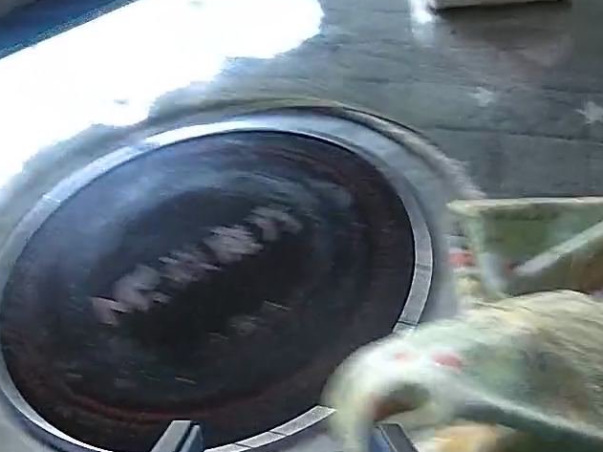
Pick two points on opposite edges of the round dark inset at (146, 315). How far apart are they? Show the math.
True span ≈ 21.8 cm
Edge pixels: (6, 373), (406, 209)
Apparent span = √((406 - 6)² + (373 - 209)²) = 432 px
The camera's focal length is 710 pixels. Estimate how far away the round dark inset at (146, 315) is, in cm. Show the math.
Depth = focal length × true span / apparent span = 710 × 21.8 / 432 = 35.8 cm
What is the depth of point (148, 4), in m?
0.611
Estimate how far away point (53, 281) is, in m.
0.367
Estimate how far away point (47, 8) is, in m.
1.535
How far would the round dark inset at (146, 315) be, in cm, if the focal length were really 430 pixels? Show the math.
Depth = focal length × true span / apparent span = 430 × 21.8 / 432 = 21.7 cm
